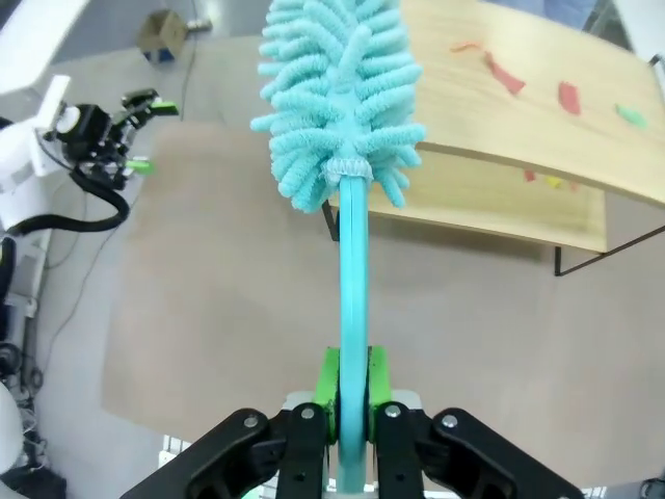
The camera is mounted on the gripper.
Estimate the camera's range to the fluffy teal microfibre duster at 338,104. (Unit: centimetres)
12.0

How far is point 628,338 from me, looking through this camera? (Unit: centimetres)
53.9

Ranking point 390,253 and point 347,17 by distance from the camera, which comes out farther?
point 390,253

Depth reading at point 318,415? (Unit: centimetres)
10.3

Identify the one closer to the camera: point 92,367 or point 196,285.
point 196,285

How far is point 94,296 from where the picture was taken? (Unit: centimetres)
154.1

